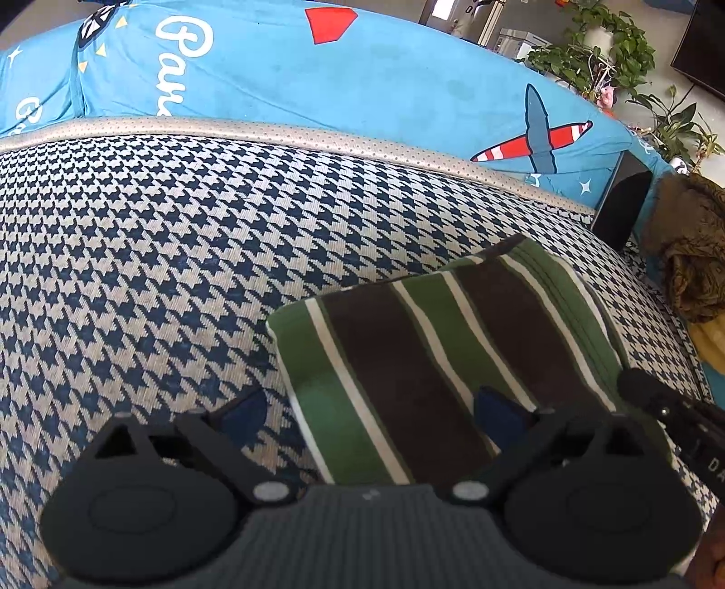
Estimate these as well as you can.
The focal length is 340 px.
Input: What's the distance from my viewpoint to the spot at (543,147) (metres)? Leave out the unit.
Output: 0.39
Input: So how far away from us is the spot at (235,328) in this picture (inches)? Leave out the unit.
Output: 8
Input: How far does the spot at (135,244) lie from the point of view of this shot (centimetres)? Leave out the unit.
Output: 21
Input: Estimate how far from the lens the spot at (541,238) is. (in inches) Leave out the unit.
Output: 13
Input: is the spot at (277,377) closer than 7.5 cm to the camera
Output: no
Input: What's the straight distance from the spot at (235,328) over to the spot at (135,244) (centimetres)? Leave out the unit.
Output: 11
